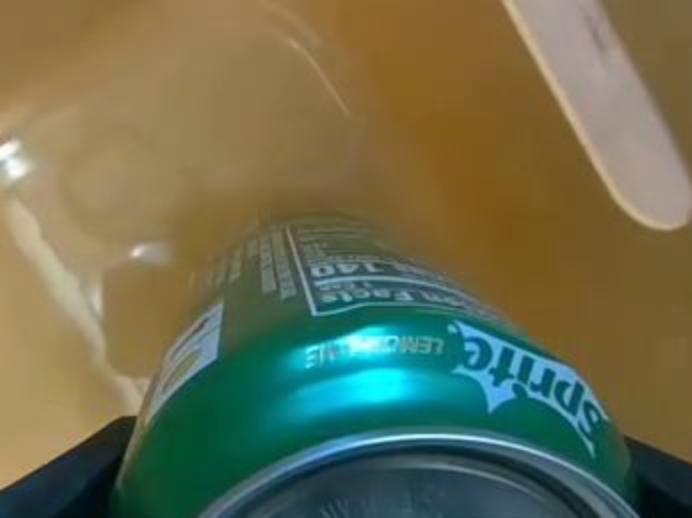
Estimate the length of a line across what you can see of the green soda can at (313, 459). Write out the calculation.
Real span ≈ 5.7 cm
Edges: (127, 459), (627, 459)
Apparent span = 627 − 127 = 500 px
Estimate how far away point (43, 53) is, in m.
0.166
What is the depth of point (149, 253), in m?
0.193
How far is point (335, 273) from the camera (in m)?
0.089
